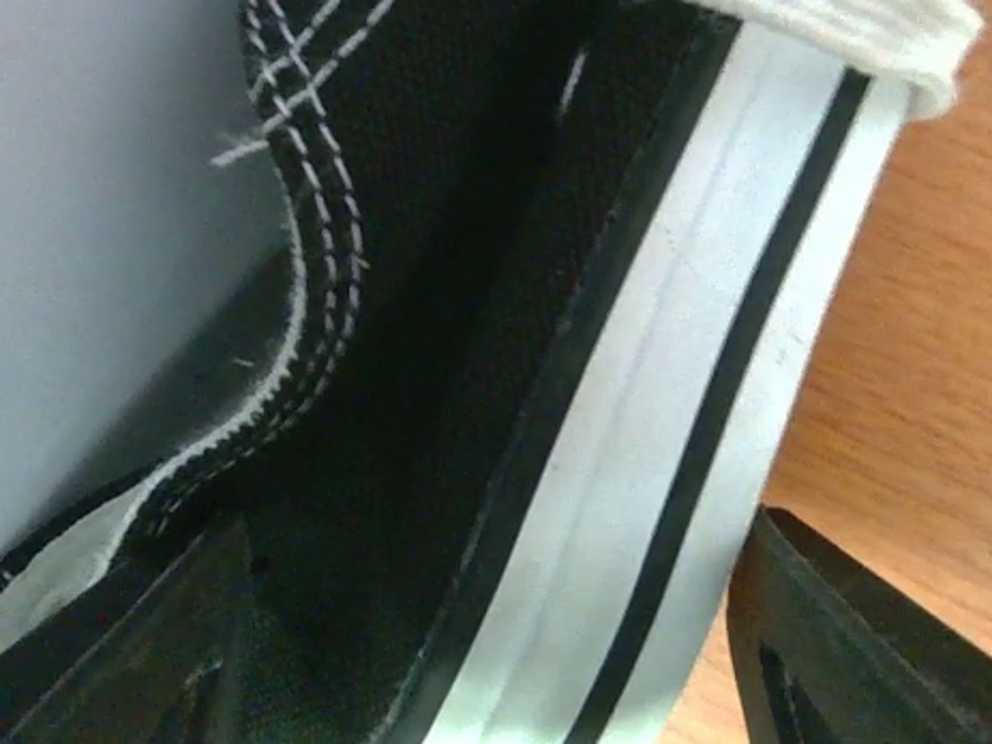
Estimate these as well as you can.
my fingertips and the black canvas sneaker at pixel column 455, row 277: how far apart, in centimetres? About 3.9 centimetres from the black canvas sneaker at pixel column 455, row 277.
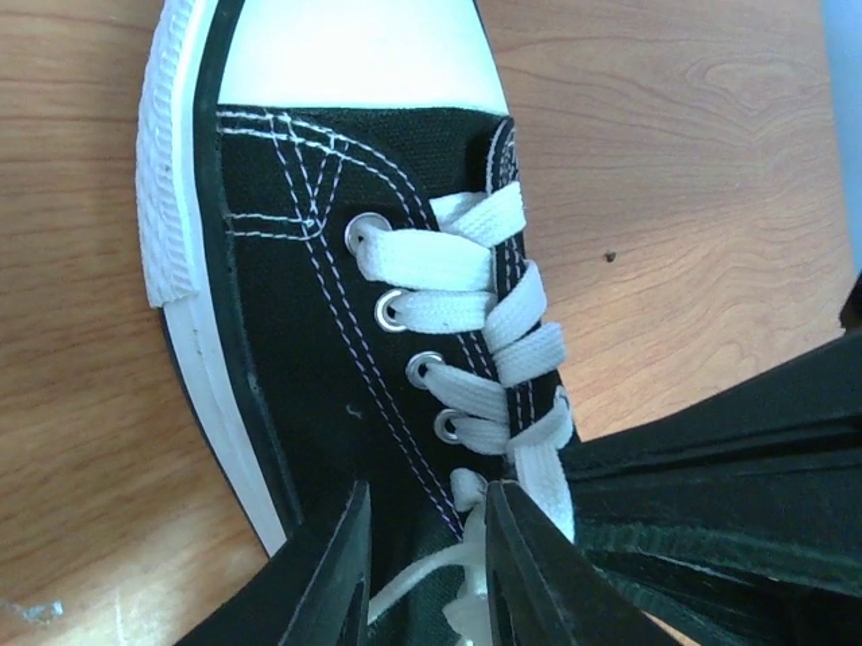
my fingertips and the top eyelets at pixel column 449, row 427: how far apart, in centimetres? About 2.9 centimetres from the top eyelets at pixel column 449, row 427.
